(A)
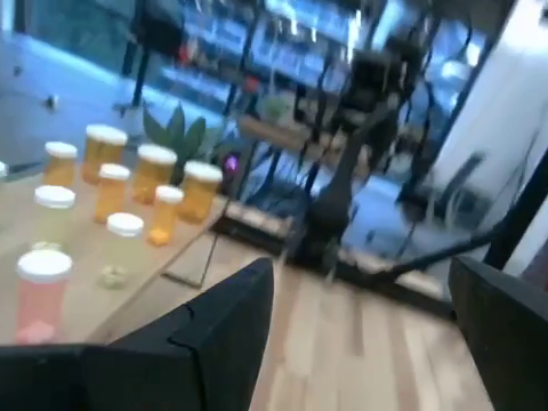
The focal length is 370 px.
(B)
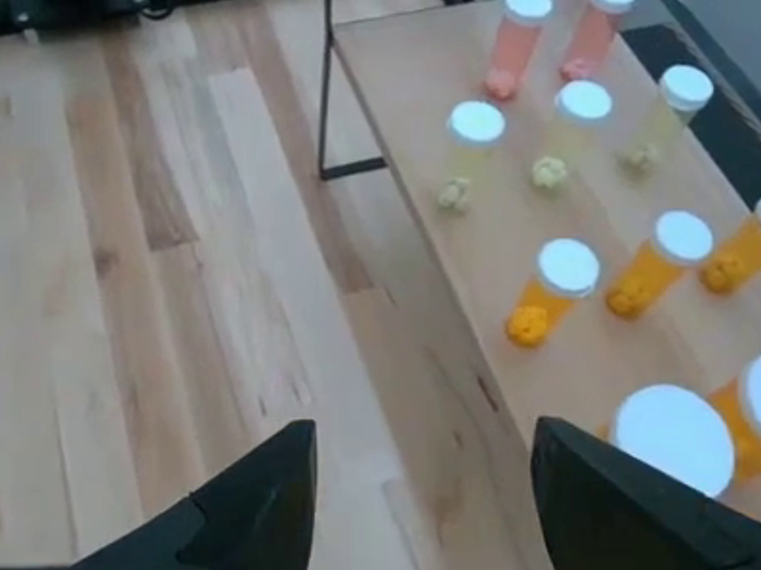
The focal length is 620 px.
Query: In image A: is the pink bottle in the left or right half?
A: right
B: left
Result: B
